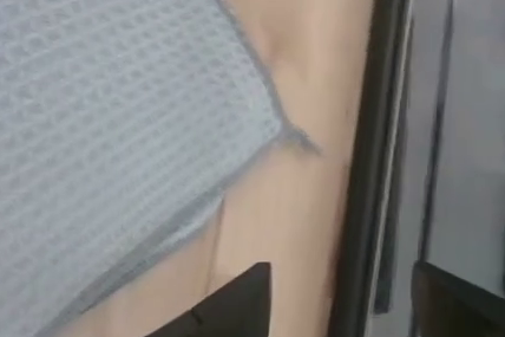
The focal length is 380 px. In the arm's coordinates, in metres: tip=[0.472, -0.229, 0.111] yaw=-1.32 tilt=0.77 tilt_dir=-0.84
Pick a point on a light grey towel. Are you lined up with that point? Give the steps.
Light grey towel: at (104, 109)
Where the gripper would land, going straight down: (177, 240)
Gap right in the image ~ -0.035 m
Gap up in the image ~ 0.062 m
Image right, in the arm's axes = (cos(yaw), sin(yaw)) = (cos(-1.32), sin(-1.32)) = (0.248, -0.969)
Image up, in the arm's axes = (-sin(yaw), cos(yaw)) = (0.969, 0.248)
Move = gap right * image right + gap up * image up = -0.035 * (0.248, -0.969) + 0.062 * (0.969, 0.248) = (0.051, 0.049) m
New position = tip + move = (0.472, -0.229) + (0.051, 0.049) = (0.523, -0.180) m
Length of the move = sqrt(0.051**2 + 0.049**2) = 0.071 m
Lined up (within 0.02 m)? 0.071 >= 0.02, so no
